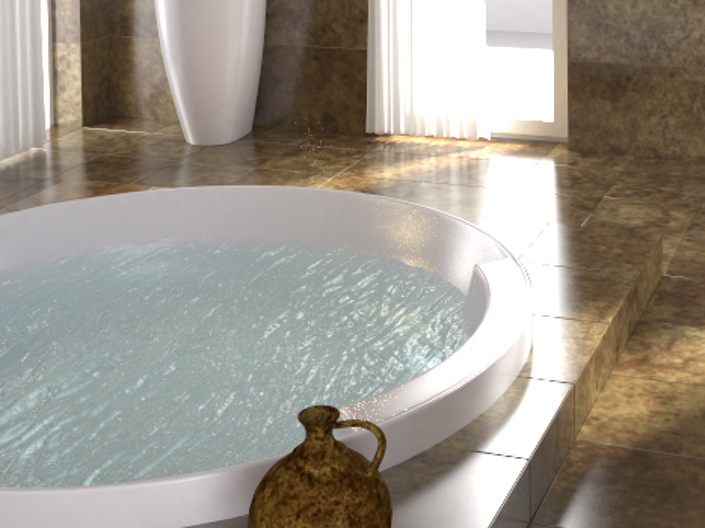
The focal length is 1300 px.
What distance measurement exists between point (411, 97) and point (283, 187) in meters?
1.30

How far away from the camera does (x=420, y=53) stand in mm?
5214

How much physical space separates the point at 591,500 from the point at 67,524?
38.7 inches

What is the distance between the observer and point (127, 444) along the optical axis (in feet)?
9.70

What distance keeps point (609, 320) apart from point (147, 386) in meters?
1.07

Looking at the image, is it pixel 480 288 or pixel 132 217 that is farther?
pixel 132 217

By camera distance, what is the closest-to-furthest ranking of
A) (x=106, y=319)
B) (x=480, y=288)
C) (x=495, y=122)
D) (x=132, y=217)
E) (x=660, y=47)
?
(x=480, y=288) → (x=106, y=319) → (x=132, y=217) → (x=660, y=47) → (x=495, y=122)

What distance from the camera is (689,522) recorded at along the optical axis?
2.70 metres

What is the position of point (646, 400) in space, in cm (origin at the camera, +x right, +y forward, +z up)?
(67, 317, -31)

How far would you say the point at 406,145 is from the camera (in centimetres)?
531

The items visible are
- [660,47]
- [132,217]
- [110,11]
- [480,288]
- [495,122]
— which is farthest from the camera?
[110,11]

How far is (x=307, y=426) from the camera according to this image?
7.47ft

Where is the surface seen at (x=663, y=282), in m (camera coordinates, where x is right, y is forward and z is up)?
(0.88, 3.83, -0.06)

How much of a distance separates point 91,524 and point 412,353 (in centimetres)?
97

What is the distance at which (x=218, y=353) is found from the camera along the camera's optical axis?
3.34 m

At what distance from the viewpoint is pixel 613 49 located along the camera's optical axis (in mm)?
4934

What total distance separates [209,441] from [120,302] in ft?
2.74

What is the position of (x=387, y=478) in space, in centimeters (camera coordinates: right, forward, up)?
(7, 267, -38)

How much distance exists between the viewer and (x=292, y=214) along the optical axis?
4.09 m

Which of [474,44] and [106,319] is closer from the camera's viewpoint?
[106,319]

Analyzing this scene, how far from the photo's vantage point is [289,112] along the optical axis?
18.3 feet

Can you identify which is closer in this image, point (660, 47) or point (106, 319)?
point (106, 319)

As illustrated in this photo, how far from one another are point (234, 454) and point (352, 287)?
0.89m
